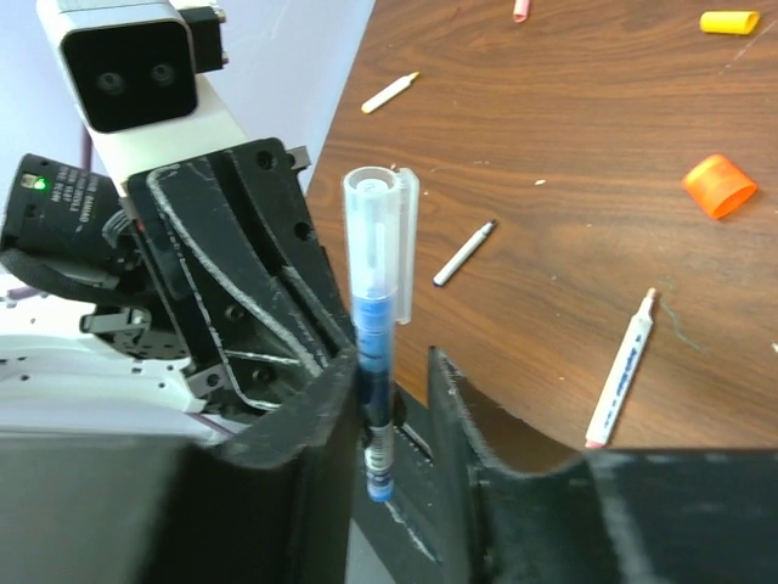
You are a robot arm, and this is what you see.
**Question:** If air were blown at the orange cap at 720,187 from the photo's middle outward, which way would the orange cap at 720,187 be pushed, left or right?
**Answer:** right

**Question:** If I drag the pink cap at 517,18 straight away from the orange cap at 720,187, which way does it move in the image, right or left?
**Answer:** left

**Question:** Would the pink cap at 517,18 need a longer hook than the orange cap at 720,187 to pull it in to the camera?
**Answer:** yes

**Question:** If a robot asked for the item further left, in the camera's view, chose wrongly, which did it take, the yellow cap at 717,21 or the pink cap at 517,18?
**Answer:** the yellow cap

